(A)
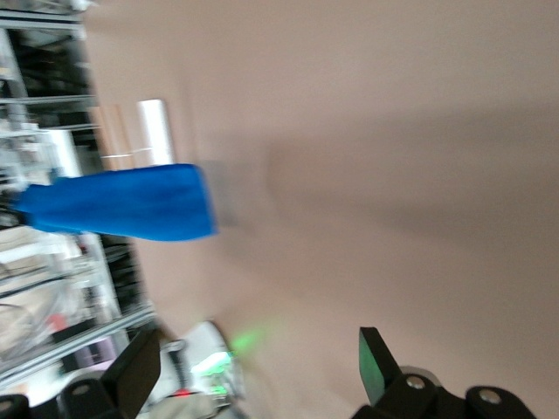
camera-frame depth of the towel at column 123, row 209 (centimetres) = 58
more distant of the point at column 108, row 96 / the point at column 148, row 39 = point at column 108, row 96
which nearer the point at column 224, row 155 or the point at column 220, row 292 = point at column 224, row 155
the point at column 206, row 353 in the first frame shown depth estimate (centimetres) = 96
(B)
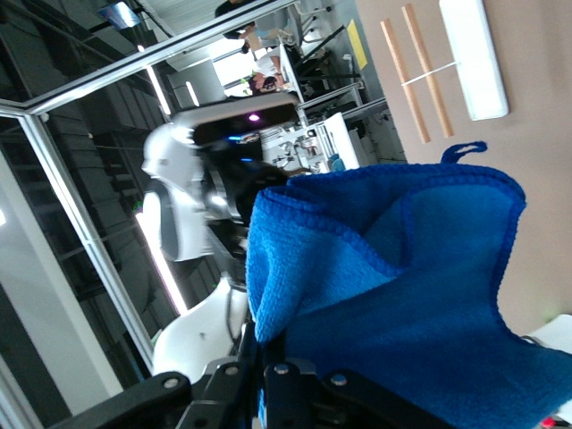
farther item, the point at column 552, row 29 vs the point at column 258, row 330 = point at column 552, row 29
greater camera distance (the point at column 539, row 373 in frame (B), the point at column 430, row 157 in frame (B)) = point at column 430, row 157 in frame (B)
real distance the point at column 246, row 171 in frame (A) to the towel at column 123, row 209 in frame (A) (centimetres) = 23
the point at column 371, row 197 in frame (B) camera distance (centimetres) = 14
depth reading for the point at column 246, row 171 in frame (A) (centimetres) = 64
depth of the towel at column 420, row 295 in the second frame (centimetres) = 16
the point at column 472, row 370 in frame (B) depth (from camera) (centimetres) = 15
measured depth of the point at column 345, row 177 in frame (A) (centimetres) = 46
